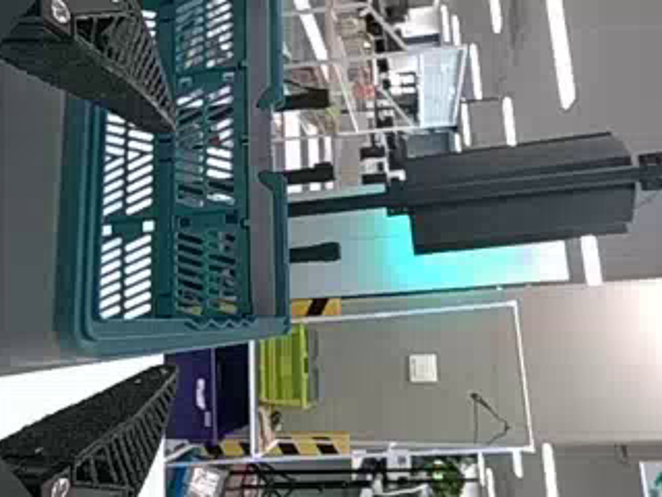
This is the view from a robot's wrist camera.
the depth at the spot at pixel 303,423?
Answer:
213.8 cm
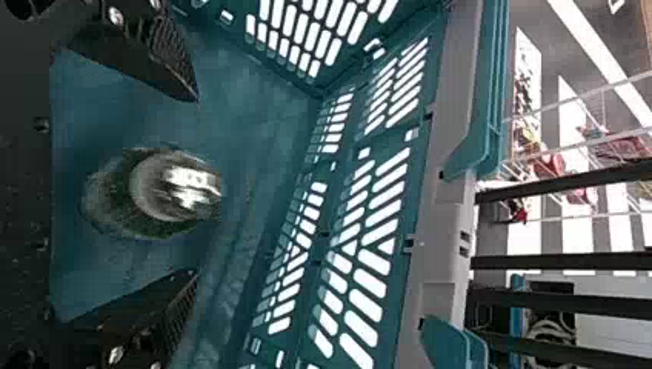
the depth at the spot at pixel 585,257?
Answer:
114.9 cm
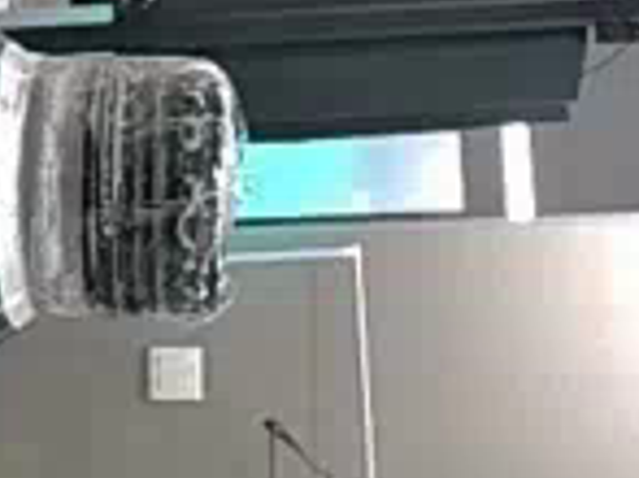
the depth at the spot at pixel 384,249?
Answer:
227.0 cm
